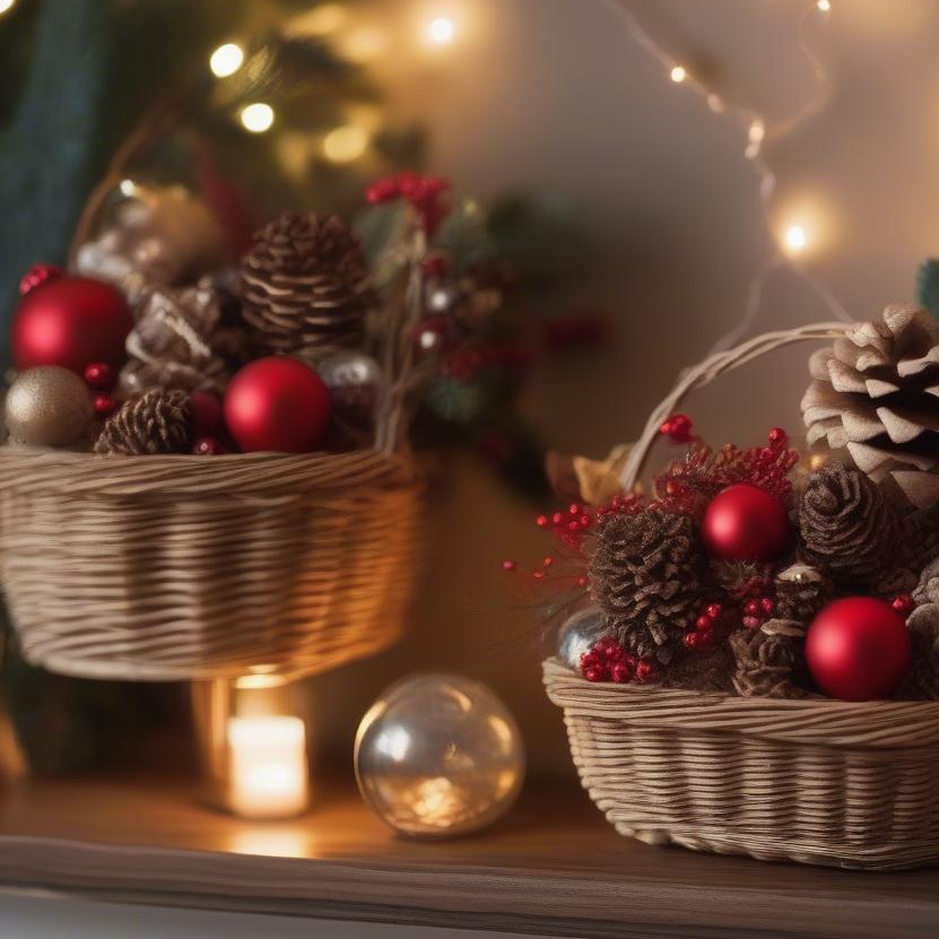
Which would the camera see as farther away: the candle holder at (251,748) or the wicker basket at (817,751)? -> the candle holder
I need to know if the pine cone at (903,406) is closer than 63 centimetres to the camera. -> nope
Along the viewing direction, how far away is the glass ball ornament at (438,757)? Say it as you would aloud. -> one hundred three centimetres
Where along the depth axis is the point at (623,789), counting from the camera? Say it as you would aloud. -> one hundred centimetres
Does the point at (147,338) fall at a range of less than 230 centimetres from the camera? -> yep
